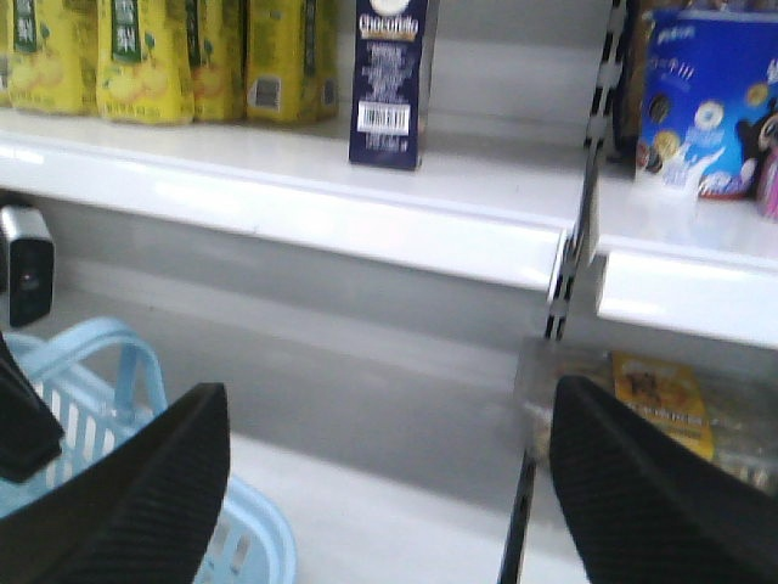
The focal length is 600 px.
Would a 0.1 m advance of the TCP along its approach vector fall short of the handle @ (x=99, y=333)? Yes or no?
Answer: Yes
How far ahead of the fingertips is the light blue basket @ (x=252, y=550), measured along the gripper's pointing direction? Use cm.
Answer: ~17.1 cm
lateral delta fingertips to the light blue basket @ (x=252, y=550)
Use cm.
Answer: Left: 8.0 cm
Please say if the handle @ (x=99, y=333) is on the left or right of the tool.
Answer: Left
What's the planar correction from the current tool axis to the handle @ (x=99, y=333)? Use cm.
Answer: Left: 15.3 cm and down: 7.6 cm
